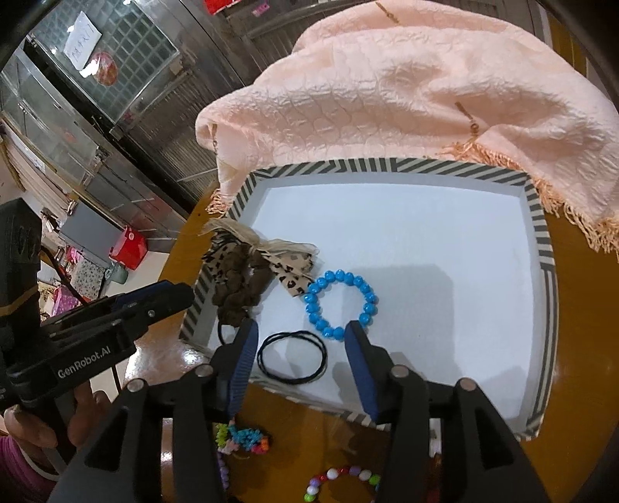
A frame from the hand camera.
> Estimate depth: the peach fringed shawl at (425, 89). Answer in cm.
Around 19.7 cm
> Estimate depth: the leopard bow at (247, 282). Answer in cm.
Around 23.4 cm
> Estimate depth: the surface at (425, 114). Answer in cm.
Around 20.4 cm
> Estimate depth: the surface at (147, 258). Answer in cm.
Around 214.3 cm
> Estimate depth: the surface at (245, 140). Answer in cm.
Around 31.5 cm
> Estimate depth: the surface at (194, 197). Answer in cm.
Around 126.5 cm
